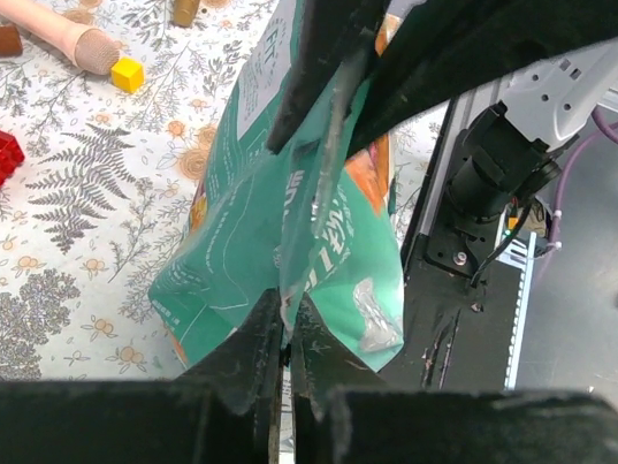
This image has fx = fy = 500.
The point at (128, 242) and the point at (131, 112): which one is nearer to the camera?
The point at (128, 242).
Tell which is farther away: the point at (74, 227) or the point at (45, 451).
That would be the point at (74, 227).
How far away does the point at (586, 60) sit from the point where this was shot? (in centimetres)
About 37 centimeters.
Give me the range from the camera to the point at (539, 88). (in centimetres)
Depth: 40 centimeters.
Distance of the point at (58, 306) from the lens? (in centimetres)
43 centimeters from the camera.
